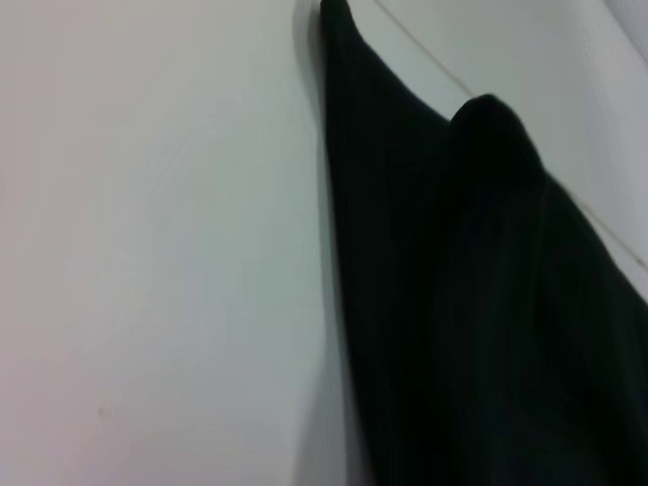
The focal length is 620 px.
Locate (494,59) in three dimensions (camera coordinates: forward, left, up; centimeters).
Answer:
(46.0, -13.2, 13.9)

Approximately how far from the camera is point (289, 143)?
0.240 meters

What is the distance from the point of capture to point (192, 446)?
0.159 meters

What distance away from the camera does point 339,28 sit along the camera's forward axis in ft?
0.942

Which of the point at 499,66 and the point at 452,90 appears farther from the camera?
the point at 499,66

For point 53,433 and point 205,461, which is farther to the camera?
point 205,461

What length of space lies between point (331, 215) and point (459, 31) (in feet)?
0.800

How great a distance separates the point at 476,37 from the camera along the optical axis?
1.463ft

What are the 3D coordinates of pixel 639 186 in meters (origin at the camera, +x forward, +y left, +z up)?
(0.668, -0.346, 0.064)

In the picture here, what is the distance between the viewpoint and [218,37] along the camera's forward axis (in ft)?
0.758

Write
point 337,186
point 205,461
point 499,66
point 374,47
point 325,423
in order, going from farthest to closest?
1. point 499,66
2. point 374,47
3. point 337,186
4. point 325,423
5. point 205,461

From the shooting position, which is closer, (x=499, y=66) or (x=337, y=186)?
(x=337, y=186)

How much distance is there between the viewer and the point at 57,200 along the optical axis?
15.7 cm

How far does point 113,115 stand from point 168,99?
0.024 metres

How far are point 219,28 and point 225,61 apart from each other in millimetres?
14

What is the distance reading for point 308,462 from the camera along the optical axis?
187 mm

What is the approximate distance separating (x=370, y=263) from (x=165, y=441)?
115 millimetres

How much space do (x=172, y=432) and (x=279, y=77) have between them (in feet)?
0.497

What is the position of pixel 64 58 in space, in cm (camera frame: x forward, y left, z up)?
(17.5, 7.1, 5.3)

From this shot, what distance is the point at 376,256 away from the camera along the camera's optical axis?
24.8 centimetres

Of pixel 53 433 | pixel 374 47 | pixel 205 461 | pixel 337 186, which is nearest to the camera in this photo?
pixel 53 433

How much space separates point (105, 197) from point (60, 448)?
0.215 feet

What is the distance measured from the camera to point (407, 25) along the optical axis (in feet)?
1.187
